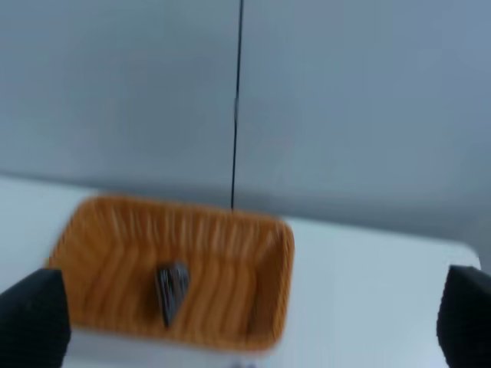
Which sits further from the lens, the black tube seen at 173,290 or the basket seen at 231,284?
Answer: the basket
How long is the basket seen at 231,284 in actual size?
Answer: 28.9 centimetres
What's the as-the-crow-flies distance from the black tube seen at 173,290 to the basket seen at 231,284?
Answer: 12.0 centimetres
